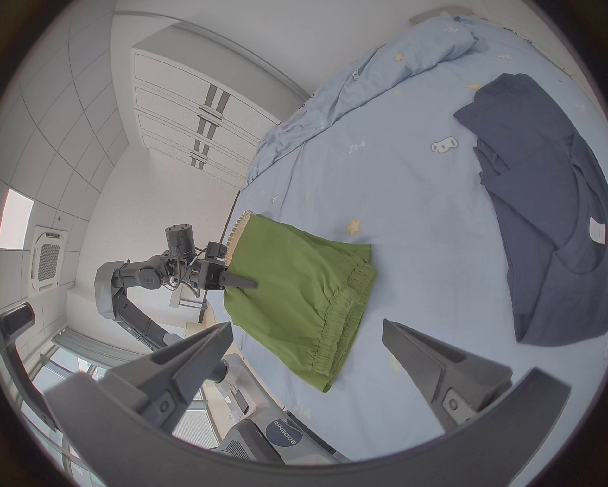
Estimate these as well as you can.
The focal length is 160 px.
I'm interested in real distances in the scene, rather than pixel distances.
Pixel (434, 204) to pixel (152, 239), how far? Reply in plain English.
Between pixel (434, 204) and pixel (152, 239), the distance is 365.8 centimeters.

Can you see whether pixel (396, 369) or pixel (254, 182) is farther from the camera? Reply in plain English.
Between pixel (396, 369) and pixel (254, 182), the greater distance from the camera belongs to pixel (254, 182).

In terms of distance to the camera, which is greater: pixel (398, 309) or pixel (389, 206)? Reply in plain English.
Of pixel (398, 309) and pixel (389, 206), the one with the larger depth is pixel (389, 206).

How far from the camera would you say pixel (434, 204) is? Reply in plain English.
Measured from the camera, pixel (434, 204) is 20.9 centimeters away.

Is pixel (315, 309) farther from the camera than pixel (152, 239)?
nope

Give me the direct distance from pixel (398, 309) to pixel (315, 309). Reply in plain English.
Pixel (398, 309) and pixel (315, 309) sit about 12.7 centimeters from each other.

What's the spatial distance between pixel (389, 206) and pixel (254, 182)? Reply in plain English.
The real-world distance between pixel (389, 206) and pixel (254, 182) is approximately 104.4 centimeters.

